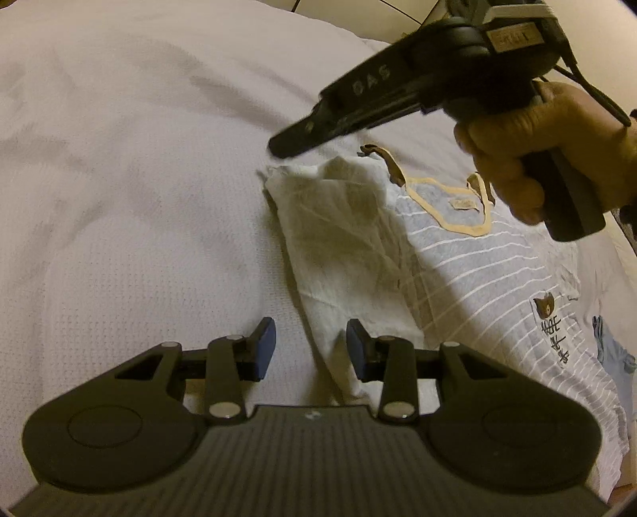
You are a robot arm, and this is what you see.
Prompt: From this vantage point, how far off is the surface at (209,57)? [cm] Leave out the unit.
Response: 25.1

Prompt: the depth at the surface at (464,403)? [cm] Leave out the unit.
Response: 5.9

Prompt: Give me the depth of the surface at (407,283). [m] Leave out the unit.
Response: 0.214

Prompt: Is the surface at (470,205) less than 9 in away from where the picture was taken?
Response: nope

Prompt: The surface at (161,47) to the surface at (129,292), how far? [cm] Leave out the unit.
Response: 27.3

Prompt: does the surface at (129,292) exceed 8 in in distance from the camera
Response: nope

